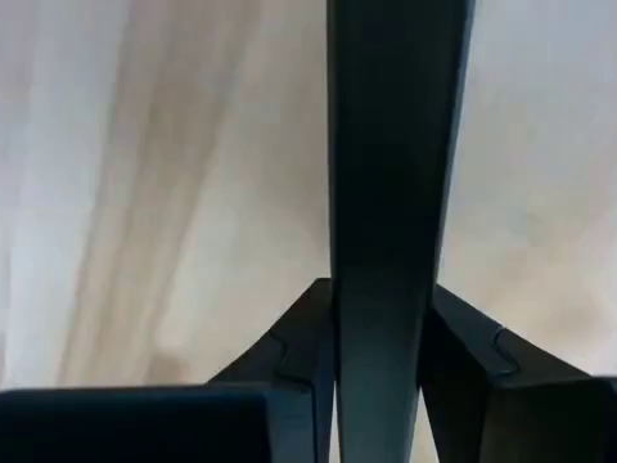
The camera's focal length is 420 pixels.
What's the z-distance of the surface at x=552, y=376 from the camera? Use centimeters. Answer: About 5.9 cm.
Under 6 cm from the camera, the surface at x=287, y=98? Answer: no
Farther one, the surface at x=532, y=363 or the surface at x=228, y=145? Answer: It would be the surface at x=228, y=145.
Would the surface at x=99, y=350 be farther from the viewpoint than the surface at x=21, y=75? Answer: yes
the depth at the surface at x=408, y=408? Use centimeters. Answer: Its depth is about 9.4 cm.
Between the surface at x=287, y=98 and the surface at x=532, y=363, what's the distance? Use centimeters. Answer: 7.2 cm or so.
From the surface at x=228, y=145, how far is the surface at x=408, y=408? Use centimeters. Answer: Just about 7.4 cm.
